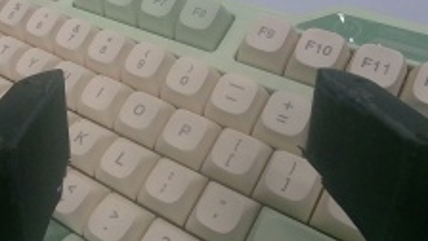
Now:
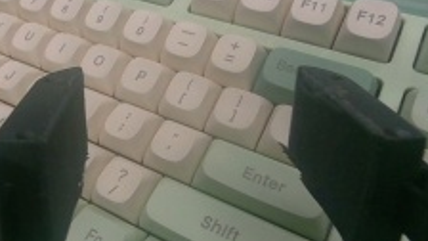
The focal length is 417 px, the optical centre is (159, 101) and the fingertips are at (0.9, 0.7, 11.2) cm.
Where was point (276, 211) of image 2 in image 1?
out of view
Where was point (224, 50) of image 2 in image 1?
[276, 109]
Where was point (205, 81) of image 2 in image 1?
[255, 142]
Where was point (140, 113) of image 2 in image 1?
[183, 173]
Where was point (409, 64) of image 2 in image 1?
out of view
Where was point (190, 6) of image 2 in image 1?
[236, 54]
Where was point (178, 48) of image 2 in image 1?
[226, 103]
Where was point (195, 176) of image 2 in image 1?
out of view
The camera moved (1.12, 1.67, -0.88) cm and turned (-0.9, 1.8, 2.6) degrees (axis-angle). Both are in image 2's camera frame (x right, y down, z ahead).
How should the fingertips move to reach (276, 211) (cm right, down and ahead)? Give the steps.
Match in image 1: out of view, so can't triangulate
Depth ≈ 11.8 cm
Right of the camera = (x − centre x) × depth ÷ focal length = (276 − 159) × 11.8 ÷ 417 = 3.3 cm
Down from the camera = (y − centre y) × depth ÷ focal length = (211 − 101) × 11.8 ÷ 417 = 3.1 cm
Offset = (right, down, depth) − fingertips = (3.3, 3.1, 11.8) − (0.9, 0.7, 11.2) = (2.4, 2.4, 0.6) cm
Between the fingers? no
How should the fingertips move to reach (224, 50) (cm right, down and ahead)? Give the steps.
Match in image 1: (276, 109)
Lens distortion: small
Corrected for the turn = (276, 109) rotated by (0.9, -1.8, -2.6) degrees = (262, 97)
Parallax in y = 97 − 50 = 47 px
Pixels from centre = 97 − 101 = -4 px
Depth = (focal length × move down − pixels from centre × move ahead) ÷ parallax = (417 × 1.67 − (-4) × (-0.88)) ÷ 47 = (696.39 − 3.52) ÷ 47 = 692.87 ÷ 47 = 14.7 cm
Right of the camera = (x − centre x) × depth ÷ focal length = (224 − 159) × 14.7 ÷ 417 = 2.3 cm
Down from the camera = (y − centre y) × depth ÷ focal length = (50 − 101) × 14.7 ÷ 417 = -1.8 cm
Offset = (right, down, depth) − fingertips = (2.3, -1.8, 14.7) − (0.9, 0.7, 11.2) = (1.4, -2.5, 3.5) cm
Between the fingers? no
